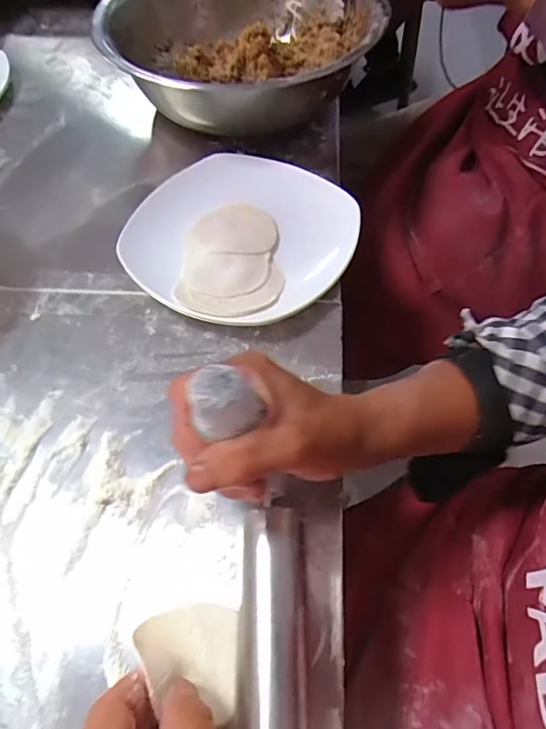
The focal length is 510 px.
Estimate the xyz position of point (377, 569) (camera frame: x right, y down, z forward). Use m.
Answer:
(0.077, 0.151, 0.375)

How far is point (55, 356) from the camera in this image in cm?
37.6

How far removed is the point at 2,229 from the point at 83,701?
37.6 centimetres

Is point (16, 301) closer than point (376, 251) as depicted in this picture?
Yes

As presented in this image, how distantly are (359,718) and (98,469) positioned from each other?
0.231 meters

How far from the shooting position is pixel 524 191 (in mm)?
519

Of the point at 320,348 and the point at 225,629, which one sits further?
the point at 320,348

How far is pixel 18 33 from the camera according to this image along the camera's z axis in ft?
2.139

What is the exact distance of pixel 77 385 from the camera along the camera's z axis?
36.1 cm

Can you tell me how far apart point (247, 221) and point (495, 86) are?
1.190 feet

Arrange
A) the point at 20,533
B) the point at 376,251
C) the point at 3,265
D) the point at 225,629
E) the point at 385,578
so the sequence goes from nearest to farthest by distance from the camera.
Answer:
the point at 225,629
the point at 20,533
the point at 385,578
the point at 3,265
the point at 376,251

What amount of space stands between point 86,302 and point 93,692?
0.265 metres

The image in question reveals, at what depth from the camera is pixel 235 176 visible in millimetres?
449

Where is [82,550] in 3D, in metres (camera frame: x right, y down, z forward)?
(-0.112, 0.109, 0.301)

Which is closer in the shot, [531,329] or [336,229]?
[531,329]

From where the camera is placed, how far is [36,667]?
27.1 centimetres

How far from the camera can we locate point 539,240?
51.0 centimetres

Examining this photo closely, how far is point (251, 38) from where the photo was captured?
483 mm

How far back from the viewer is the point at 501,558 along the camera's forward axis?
315 millimetres

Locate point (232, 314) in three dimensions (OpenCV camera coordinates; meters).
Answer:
(-0.029, -0.037, 0.368)

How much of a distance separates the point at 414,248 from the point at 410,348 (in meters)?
0.118

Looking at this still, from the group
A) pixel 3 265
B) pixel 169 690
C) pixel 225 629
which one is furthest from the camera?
pixel 3 265

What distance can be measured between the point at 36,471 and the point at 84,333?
0.366 ft
